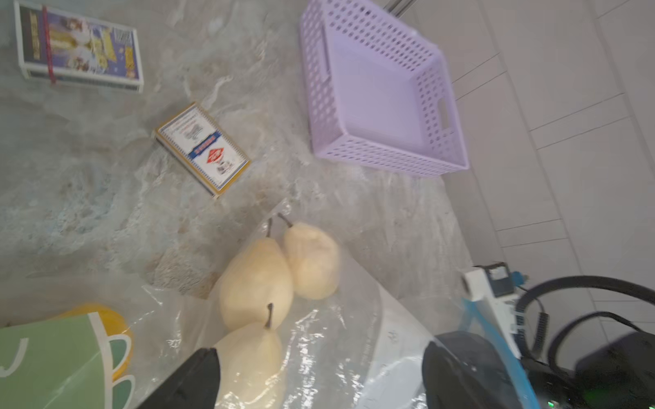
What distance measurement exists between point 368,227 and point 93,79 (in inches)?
15.07

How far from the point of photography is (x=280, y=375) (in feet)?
0.723

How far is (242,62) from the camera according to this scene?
0.374 meters

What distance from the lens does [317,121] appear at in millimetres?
396

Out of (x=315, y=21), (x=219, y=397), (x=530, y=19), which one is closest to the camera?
(x=219, y=397)

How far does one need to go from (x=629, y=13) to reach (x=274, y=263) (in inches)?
24.45

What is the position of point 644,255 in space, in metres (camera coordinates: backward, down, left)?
(-0.465, 0.079, -0.529)

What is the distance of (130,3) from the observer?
0.299 metres

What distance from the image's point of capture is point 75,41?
10.01 inches

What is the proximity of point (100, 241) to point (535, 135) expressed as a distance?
2.253ft

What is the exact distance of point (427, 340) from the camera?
26.5 centimetres

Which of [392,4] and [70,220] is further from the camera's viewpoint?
[392,4]

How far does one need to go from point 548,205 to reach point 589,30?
28.3 centimetres

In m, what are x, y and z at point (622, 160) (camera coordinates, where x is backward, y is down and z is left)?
(-0.458, -0.068, -0.487)

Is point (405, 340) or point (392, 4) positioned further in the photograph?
point (392, 4)

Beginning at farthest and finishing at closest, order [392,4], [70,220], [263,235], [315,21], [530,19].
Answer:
[392,4] > [530,19] > [315,21] > [263,235] > [70,220]

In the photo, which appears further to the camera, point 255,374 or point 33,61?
point 33,61

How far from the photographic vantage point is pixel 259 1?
0.421 meters

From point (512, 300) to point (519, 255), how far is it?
368 millimetres

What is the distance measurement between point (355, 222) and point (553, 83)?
0.434 meters

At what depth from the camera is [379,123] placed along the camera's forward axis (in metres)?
0.535

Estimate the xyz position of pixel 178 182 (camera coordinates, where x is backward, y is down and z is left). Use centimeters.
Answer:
(-29.0, -2.2, 15.9)

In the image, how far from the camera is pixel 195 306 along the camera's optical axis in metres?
0.274
